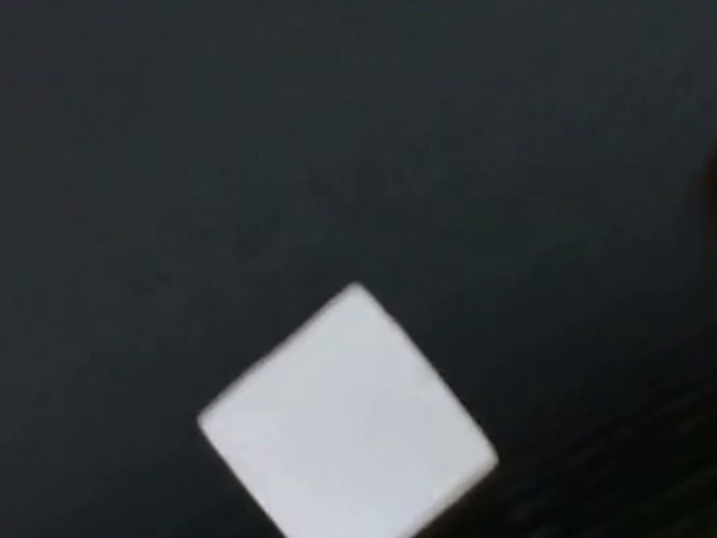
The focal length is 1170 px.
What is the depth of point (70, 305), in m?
0.24
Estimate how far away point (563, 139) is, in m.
0.25
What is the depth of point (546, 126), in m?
0.25
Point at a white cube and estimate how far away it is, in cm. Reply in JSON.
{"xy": [347, 438], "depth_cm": 22.2}
